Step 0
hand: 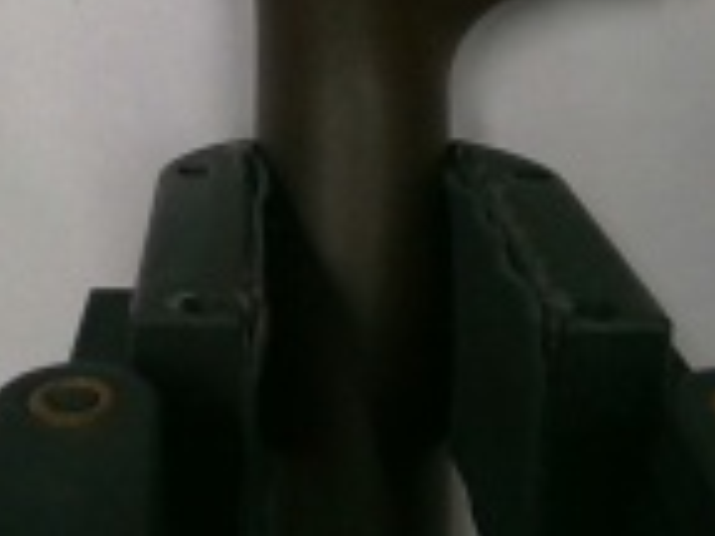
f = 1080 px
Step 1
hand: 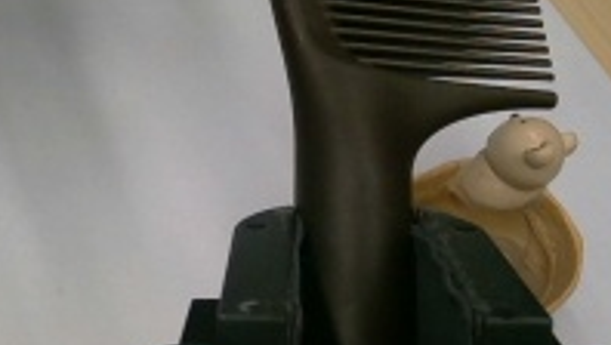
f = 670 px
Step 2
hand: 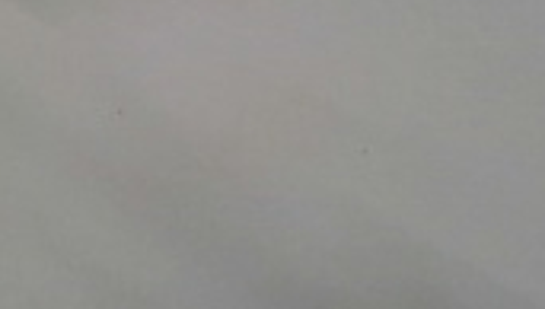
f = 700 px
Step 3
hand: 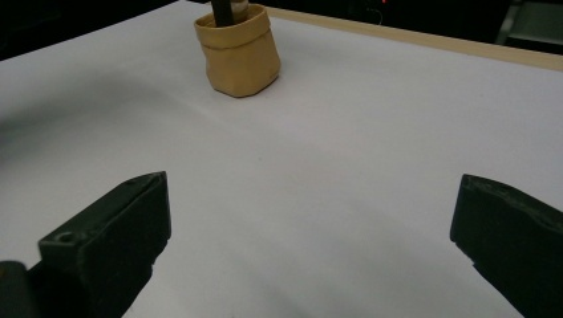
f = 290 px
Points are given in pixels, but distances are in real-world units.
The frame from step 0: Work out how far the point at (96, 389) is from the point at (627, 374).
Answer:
About 1.3 in
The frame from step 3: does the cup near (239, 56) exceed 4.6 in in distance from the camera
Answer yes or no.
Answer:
Yes
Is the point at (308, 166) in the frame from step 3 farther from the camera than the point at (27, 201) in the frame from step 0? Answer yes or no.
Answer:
Yes
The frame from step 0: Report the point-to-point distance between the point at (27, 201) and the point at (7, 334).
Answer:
About 0.6 in
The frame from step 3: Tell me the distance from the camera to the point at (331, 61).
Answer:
About 14.0 in
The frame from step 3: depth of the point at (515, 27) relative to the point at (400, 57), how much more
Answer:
About 36.3 in
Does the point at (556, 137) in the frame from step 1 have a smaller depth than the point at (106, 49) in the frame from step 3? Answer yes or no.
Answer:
Yes
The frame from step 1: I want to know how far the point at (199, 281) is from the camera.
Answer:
About 11.3 in
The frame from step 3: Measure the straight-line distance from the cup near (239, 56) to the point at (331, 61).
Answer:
About 4.9 in
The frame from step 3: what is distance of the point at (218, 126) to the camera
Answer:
About 11.3 in
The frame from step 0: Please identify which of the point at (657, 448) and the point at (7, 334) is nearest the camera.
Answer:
The point at (657, 448)
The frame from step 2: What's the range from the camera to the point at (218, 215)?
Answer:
About 8.2 in
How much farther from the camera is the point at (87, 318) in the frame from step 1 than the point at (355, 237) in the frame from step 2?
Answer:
2.5 in
